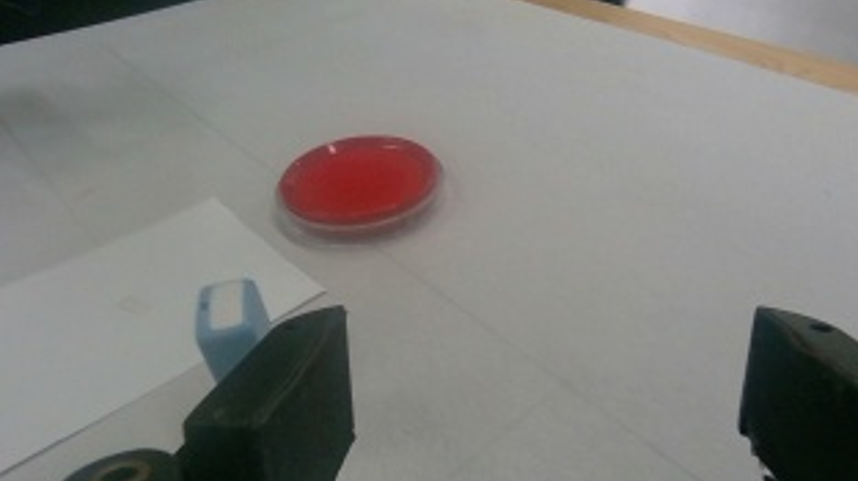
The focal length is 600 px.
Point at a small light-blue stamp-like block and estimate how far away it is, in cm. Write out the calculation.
Location: (229, 306)
Opposite edges: (196, 339), (265, 312)
Apparent size = sqrt((265 - 196)^2 + (339 - 312)^2) = 74 px
True size ≈ 1.8 cm
Distance from the camera = focal length * true size / apparent size = 600 * 1.8 / 74 = 14.6 cm
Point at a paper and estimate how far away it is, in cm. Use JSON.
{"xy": [34, 358], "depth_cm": 22.6}
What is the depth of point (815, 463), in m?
0.08
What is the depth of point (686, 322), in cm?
22.8
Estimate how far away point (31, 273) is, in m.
0.27
